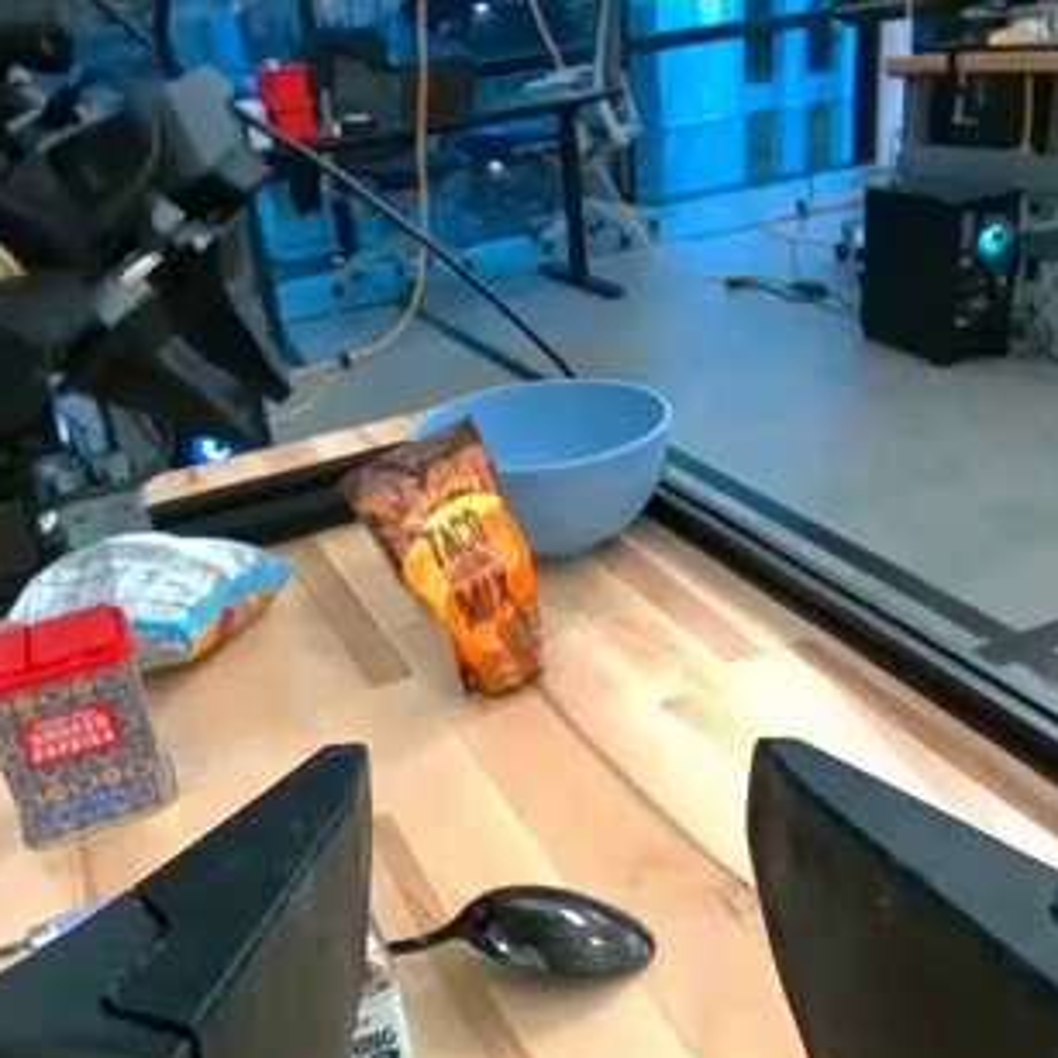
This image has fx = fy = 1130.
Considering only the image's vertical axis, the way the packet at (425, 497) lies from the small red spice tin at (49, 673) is up.
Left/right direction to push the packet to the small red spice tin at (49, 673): left.
